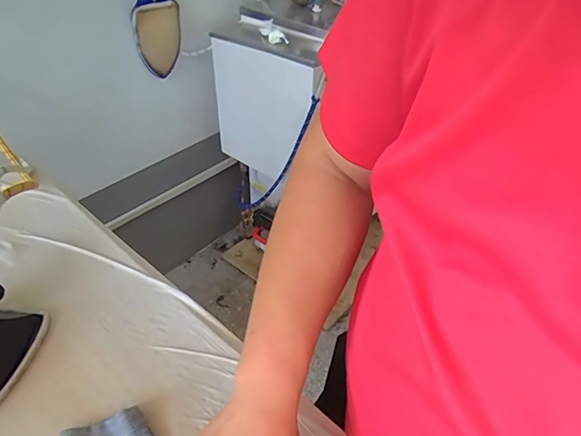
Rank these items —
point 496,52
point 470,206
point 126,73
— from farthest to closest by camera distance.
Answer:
point 126,73
point 470,206
point 496,52

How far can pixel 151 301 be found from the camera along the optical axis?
58.4cm

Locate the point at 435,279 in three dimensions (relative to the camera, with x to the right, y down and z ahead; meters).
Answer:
(0.087, 0.037, 0.266)

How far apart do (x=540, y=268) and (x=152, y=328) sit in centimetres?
45.8

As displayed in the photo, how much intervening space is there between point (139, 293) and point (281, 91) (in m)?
1.005

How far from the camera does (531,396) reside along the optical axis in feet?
0.750

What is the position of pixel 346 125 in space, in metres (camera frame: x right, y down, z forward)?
(0.044, -0.074, 0.360)

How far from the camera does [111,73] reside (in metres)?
1.098

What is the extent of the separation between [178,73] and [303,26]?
1.173ft

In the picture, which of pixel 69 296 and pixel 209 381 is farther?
pixel 69 296

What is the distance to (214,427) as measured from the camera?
1.213 feet

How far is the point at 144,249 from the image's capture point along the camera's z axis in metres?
1.467

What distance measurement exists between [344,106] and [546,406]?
24.7cm

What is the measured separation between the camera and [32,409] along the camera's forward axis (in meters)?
0.461

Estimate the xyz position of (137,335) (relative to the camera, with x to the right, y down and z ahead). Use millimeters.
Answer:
(-189, 145, 542)

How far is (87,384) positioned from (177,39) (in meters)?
0.923

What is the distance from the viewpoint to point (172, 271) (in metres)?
1.617

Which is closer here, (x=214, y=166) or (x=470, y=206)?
(x=470, y=206)

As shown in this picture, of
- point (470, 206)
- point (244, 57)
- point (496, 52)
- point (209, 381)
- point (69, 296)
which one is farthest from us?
point (244, 57)

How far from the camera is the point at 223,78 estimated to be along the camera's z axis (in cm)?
127.0

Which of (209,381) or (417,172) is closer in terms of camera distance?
(417,172)

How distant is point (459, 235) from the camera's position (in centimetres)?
25.2

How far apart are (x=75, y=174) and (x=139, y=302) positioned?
72.3 centimetres
